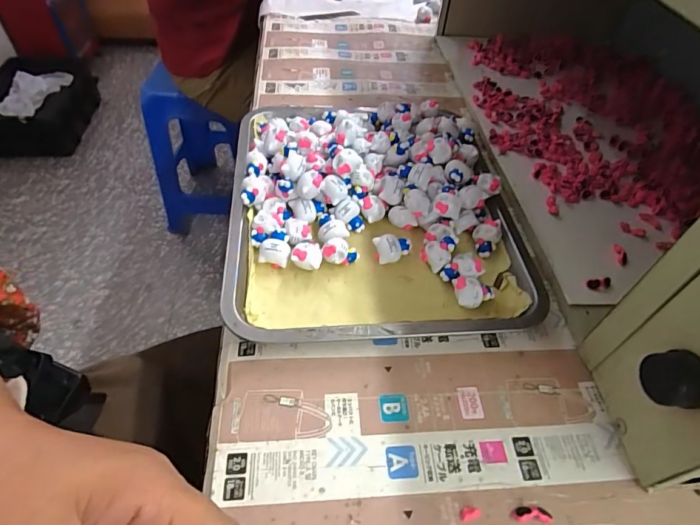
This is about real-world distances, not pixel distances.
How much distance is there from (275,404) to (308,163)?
0.746 feet

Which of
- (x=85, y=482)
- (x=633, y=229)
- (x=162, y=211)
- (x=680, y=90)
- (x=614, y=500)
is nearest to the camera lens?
(x=85, y=482)

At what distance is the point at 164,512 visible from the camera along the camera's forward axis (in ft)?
0.605

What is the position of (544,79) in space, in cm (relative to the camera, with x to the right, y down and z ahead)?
(28.3, -26.6, 62.7)

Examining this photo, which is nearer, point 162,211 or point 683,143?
point 683,143

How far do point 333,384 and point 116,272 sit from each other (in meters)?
1.190

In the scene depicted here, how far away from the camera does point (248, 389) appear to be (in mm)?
307

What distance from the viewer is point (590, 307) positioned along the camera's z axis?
0.358 m

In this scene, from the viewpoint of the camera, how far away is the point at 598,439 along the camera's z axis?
30.0 cm

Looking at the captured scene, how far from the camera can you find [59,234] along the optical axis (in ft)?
4.480

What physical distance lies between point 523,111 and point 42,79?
6.404 feet

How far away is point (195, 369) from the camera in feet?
1.479

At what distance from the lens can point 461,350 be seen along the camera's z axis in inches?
13.44

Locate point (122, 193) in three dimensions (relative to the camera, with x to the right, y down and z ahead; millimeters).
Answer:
(-808, -245, 1535)

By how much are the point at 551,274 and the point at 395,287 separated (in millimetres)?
139

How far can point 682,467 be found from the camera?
247mm

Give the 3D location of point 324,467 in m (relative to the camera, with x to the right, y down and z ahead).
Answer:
(-0.017, 0.132, 0.278)

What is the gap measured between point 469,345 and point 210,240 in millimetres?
1185

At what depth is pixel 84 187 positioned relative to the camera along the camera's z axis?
4.973ft

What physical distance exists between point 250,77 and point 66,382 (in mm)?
837

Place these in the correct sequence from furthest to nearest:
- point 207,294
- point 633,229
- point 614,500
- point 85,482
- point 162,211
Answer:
point 162,211
point 207,294
point 633,229
point 614,500
point 85,482

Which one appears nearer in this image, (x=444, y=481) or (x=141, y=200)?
(x=444, y=481)

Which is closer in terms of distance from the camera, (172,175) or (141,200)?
(172,175)
